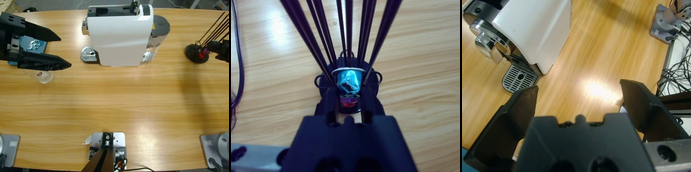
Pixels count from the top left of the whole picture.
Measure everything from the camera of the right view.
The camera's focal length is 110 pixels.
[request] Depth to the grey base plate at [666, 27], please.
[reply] 42.4 centimetres
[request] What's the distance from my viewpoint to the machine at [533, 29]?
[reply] 18.6 centimetres
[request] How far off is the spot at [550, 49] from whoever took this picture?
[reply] 28.8 centimetres
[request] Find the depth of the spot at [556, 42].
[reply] 29.8 centimetres
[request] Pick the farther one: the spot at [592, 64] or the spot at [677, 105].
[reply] the spot at [592, 64]
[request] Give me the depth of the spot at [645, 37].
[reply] 43.5 centimetres
